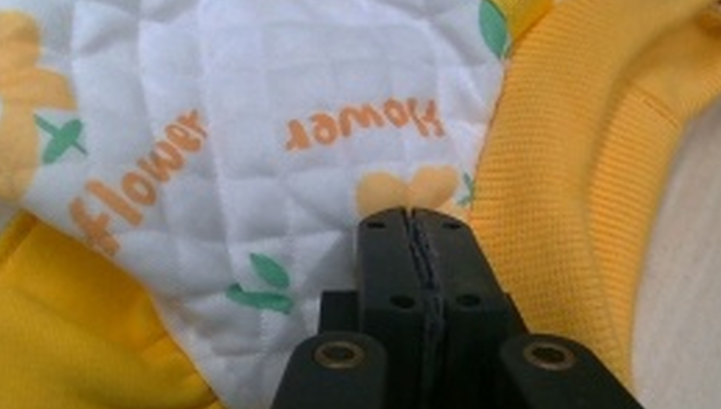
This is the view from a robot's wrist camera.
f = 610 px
From the spot at pixel <238, 54>, how far is the spot at pixel <168, 385> in mm? Roughly is fine. Write numbers in words. fifty-four millimetres
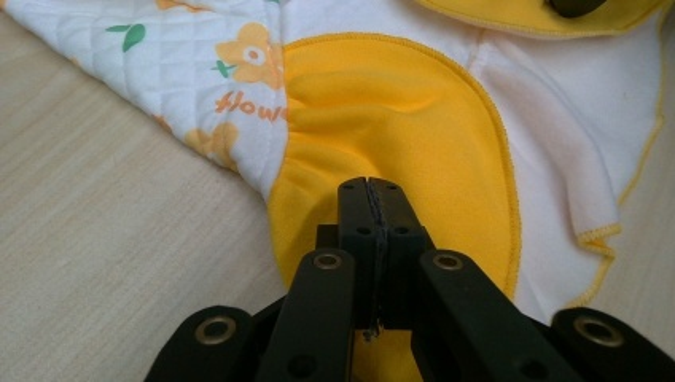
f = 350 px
From the spot at pixel <241, 172>, how far is the spot at pixel <109, 172> in mm? Roughly is fine. Write numbers in words. forty-three millimetres
